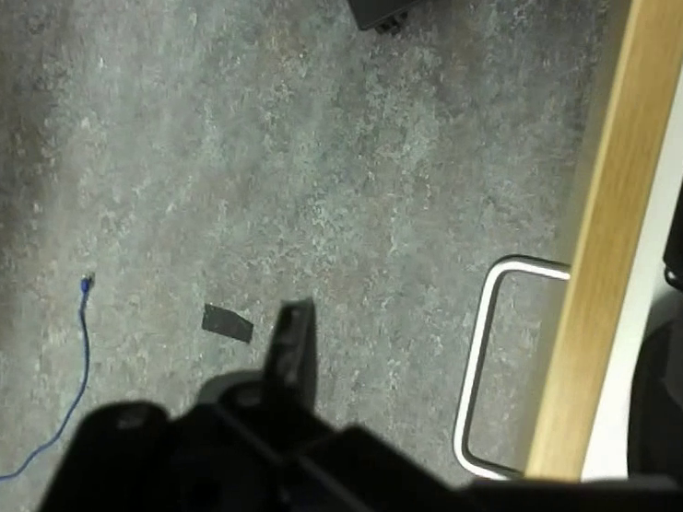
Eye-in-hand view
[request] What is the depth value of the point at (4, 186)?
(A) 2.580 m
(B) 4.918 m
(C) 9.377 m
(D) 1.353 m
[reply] D
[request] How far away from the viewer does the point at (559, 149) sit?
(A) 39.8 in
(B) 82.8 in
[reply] A
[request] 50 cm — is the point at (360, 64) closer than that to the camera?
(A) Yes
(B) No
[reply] B
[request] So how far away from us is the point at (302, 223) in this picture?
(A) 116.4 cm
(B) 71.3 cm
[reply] A
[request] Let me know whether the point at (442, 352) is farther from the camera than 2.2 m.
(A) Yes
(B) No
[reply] B
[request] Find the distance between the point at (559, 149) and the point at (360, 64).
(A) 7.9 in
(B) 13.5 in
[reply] B
